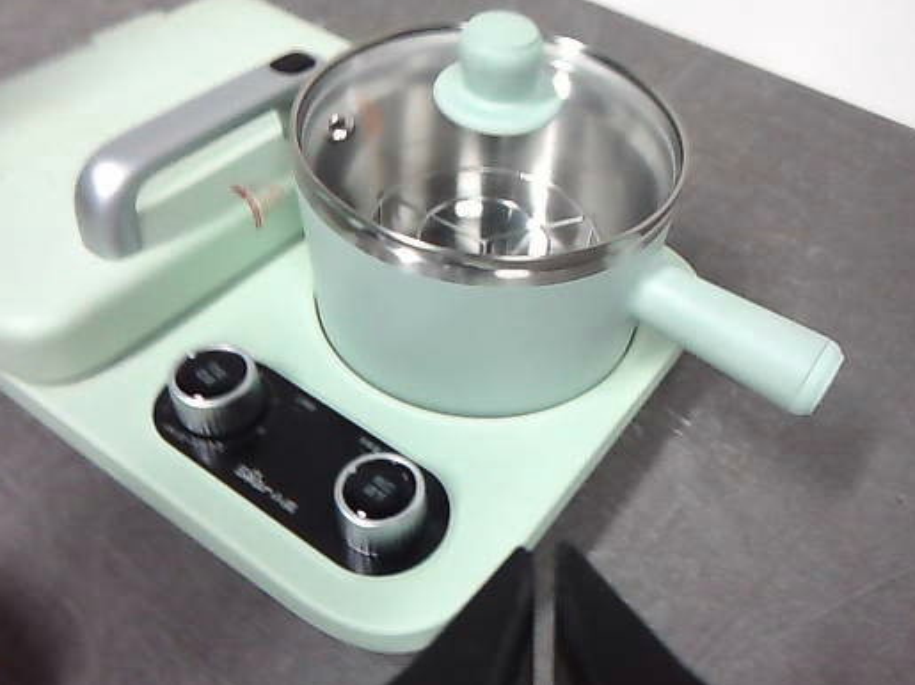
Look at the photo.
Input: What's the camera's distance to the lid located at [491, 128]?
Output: around 29.9 centimeters
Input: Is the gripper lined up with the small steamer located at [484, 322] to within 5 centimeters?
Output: yep
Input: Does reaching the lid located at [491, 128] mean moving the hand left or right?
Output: left
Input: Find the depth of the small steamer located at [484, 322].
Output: around 29.4 centimeters
